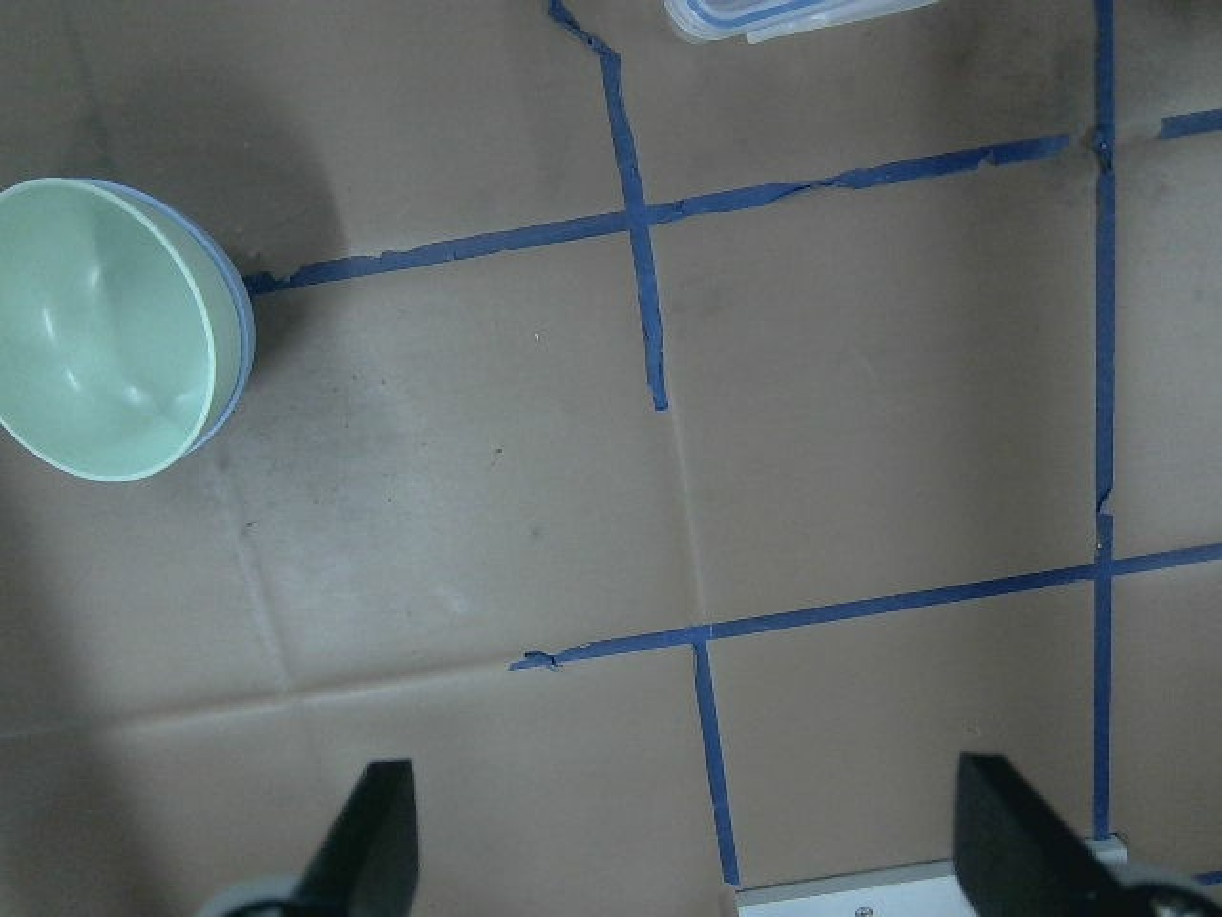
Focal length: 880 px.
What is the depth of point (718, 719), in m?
0.534
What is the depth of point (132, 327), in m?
0.449
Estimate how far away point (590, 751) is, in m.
0.539
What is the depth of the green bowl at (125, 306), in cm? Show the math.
Actual size ≈ 13.4 cm
Edges: (126, 190), (126, 480)
Size in pixels = 480 - 190 = 290 px
Depth = focal length · actual size / size in pixels = 880 · 13.4 / 290 = 40.7 cm
